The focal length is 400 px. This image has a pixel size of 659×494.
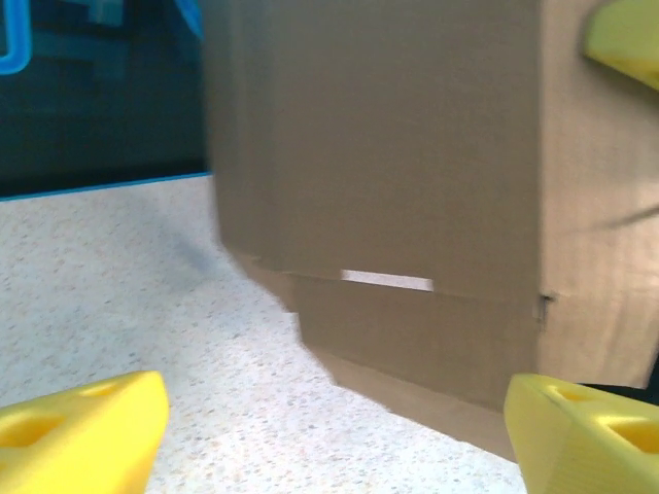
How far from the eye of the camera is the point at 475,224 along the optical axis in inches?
6.60

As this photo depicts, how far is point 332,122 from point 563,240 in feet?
0.390

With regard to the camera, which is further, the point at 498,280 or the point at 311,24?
the point at 311,24

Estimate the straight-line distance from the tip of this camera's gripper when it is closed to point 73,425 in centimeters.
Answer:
5.2

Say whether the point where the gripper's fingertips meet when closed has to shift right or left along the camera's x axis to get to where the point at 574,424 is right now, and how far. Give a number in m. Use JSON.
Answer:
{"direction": "right", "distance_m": 0.040}

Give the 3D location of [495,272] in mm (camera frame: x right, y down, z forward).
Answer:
(69, 11, 166)

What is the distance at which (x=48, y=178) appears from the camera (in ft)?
1.658

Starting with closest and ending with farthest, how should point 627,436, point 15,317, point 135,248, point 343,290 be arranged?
1. point 627,436
2. point 343,290
3. point 15,317
4. point 135,248

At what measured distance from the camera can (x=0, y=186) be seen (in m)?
0.473

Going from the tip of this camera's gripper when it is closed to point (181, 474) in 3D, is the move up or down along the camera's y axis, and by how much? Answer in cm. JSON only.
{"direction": "down", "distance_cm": 15.7}

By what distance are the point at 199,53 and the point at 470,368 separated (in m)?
0.524

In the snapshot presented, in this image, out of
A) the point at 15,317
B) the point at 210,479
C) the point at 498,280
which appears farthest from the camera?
the point at 15,317

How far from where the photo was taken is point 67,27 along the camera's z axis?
0.413 meters

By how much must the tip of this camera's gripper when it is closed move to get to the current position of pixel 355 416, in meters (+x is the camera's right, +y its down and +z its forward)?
(0.028, 0.152, 0.345)

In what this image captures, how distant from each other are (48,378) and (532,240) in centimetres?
39.3

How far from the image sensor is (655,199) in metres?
0.153

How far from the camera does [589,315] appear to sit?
164 mm

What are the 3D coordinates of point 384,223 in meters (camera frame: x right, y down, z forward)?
(0.027, -0.011, 0.195)

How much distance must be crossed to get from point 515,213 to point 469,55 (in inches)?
2.56

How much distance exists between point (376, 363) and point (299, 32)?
0.597ft

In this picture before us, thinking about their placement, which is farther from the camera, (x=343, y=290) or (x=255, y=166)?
(x=255, y=166)

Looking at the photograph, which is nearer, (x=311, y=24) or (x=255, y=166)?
(x=311, y=24)

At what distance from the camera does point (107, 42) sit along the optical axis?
44.8cm

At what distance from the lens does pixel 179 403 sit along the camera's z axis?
37.4 centimetres

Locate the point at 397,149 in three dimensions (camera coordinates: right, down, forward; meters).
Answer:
(0.031, -0.044, 0.184)

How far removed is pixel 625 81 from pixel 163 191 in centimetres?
56.5

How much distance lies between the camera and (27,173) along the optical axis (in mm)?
482
